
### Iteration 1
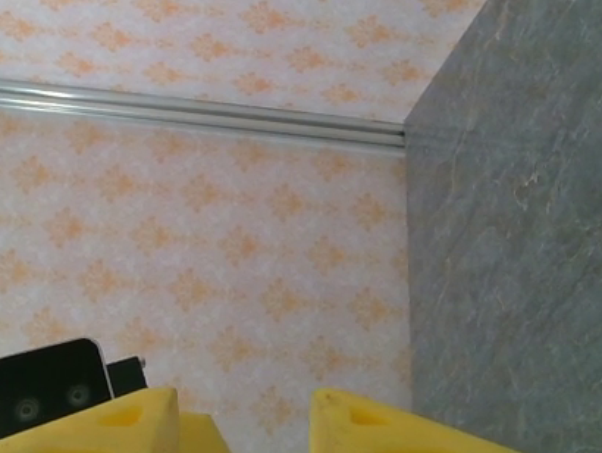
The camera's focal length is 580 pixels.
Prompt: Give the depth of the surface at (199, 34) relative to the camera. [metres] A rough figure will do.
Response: 0.68 m

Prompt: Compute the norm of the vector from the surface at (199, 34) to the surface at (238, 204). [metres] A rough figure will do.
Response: 0.25 m

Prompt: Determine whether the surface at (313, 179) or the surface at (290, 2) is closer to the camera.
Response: the surface at (290, 2)

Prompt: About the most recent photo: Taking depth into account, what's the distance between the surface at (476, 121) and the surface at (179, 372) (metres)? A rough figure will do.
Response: 0.47 m


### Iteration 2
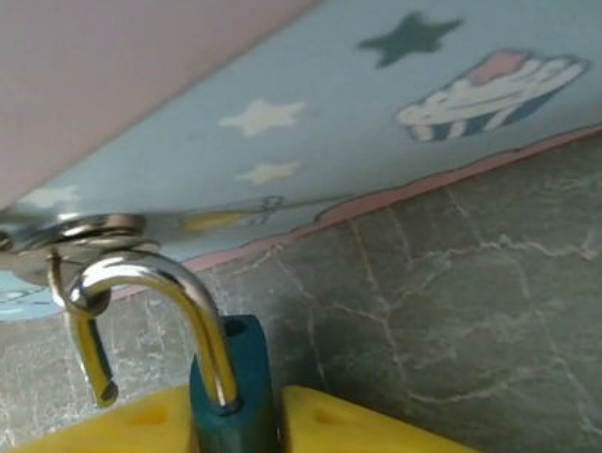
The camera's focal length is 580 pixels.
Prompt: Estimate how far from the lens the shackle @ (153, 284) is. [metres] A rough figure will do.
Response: 0.07 m

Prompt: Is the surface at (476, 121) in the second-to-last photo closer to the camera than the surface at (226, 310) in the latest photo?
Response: nope


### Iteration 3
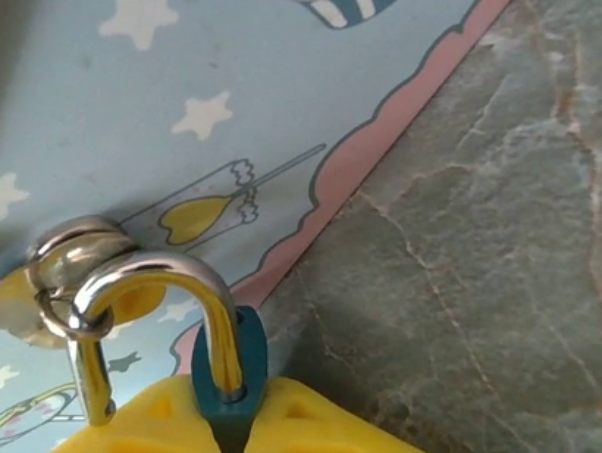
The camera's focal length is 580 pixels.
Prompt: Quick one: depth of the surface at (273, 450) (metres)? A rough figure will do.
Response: 0.07 m

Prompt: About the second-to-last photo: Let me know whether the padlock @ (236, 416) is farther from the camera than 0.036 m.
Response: yep


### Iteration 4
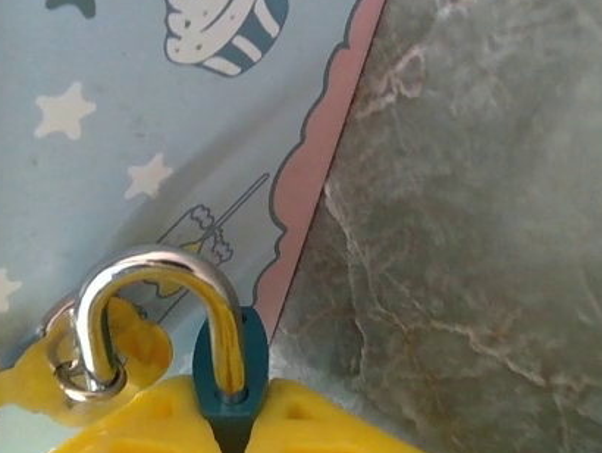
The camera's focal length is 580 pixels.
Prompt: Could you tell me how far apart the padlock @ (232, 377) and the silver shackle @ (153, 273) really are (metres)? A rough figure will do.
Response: 0.02 m

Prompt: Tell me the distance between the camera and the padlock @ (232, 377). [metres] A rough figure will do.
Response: 0.08 m

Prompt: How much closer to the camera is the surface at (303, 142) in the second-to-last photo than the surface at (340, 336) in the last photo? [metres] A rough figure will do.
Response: 0.02 m

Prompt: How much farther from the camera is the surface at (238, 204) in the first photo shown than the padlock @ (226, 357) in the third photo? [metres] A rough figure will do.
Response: 0.74 m

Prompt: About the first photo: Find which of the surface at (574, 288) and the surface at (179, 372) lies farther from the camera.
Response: the surface at (179, 372)

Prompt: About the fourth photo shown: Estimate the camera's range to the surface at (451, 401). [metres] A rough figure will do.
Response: 0.09 m

